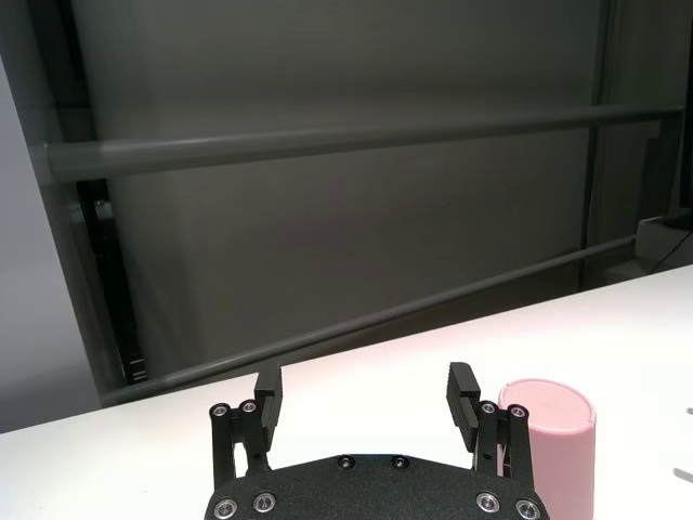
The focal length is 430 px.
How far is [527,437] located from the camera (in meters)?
0.130

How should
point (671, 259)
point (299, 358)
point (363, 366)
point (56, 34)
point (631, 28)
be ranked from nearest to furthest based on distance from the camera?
point (363, 366)
point (56, 34)
point (299, 358)
point (671, 259)
point (631, 28)

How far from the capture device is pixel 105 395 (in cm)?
51.2

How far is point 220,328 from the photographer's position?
0.891m

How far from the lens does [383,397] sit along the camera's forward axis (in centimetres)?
39.6

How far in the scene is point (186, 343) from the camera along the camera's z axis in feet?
2.852

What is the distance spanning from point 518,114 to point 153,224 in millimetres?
753

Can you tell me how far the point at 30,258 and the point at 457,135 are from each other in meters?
0.690

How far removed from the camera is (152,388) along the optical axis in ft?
2.144

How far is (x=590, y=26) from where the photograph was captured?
3.866 ft

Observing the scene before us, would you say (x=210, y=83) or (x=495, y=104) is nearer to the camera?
(x=210, y=83)

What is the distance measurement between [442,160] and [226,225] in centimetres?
54.9

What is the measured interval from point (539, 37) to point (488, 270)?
25.00 inches

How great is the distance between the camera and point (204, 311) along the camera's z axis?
86.6 centimetres

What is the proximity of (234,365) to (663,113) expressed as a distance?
123.6 cm

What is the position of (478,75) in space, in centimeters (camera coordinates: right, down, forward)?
(33.7, -45.9, 105.2)

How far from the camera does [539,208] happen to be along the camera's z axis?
4.123ft

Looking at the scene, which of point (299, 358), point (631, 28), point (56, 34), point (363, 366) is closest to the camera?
point (363, 366)

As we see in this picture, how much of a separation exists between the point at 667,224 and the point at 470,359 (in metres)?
0.987

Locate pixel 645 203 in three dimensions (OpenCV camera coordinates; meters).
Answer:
(0.885, -0.164, 1.228)

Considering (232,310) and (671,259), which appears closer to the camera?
(232,310)

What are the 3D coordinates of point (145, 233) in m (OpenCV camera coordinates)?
(-0.370, -0.049, 0.793)

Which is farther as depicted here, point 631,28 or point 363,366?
point 631,28
